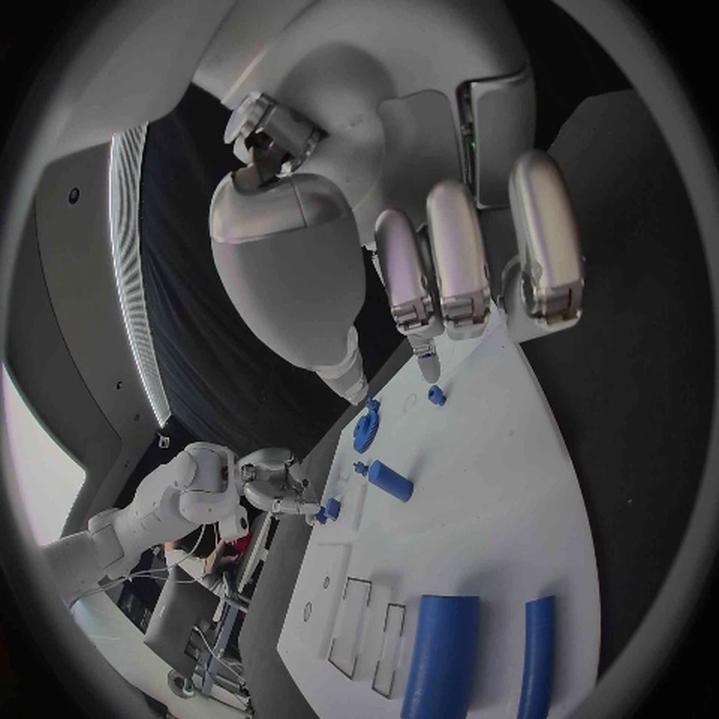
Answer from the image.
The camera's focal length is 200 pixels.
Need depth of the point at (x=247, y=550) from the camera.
~1384 millimeters
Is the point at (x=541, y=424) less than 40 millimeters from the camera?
nope
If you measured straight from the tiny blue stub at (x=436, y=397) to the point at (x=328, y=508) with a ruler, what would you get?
~200 millimeters
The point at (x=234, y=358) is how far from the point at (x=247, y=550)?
~1539 millimeters
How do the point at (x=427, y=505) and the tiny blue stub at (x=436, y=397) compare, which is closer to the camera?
the point at (x=427, y=505)
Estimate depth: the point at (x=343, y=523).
~231 millimeters
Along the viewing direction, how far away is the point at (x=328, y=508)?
~253 millimeters
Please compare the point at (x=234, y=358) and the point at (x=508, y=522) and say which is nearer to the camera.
the point at (x=508, y=522)
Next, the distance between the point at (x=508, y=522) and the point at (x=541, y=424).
~47 millimeters
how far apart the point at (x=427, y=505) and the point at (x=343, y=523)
~150 millimeters
